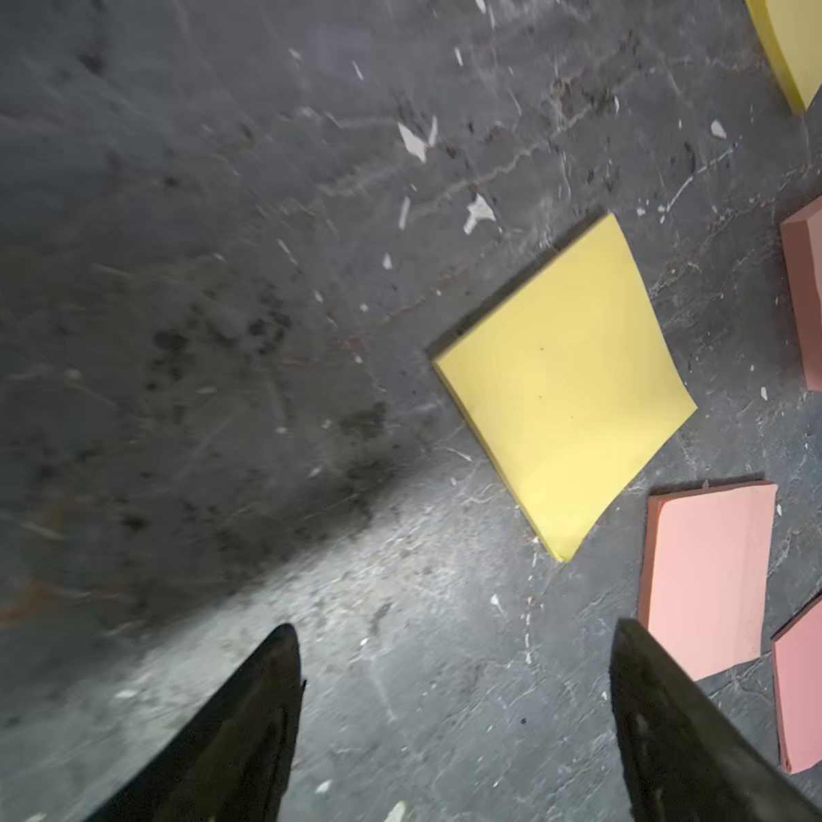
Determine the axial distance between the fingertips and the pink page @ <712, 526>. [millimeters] Something like 79 mm.
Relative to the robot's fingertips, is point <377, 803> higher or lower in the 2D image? In the 2D image, point <377, 803> appears lower than the robot's fingertips.
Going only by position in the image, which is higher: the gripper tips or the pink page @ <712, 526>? In the image, the pink page @ <712, 526> appears higher than the gripper tips.
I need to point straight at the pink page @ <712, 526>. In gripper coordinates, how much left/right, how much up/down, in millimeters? Move the gripper 102 mm right and 39 mm down.
